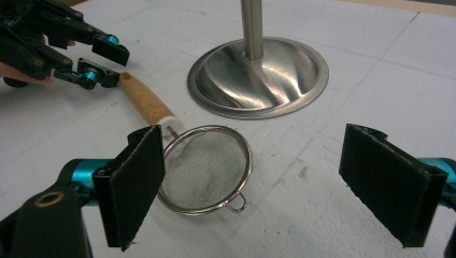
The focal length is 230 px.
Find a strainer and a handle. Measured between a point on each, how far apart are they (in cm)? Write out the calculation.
Strainer: pixel (208, 153), depth ≈ 18.2 cm
Handle: pixel (157, 115), depth ≈ 19.1 cm
Offset in the image plane ≈ 5.2 cm
Depth offset = 19.1 - 18.2 = 0.9 cm
Total distance = sqrt(offset in the image plane^2 + depth offset^2) = sqrt(5.2^2 + 0.9^2) = 5.3 cm
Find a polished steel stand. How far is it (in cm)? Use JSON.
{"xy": [258, 77], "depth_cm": 22.5}
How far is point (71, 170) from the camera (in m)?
0.07
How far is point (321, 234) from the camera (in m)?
0.13
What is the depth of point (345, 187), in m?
0.15
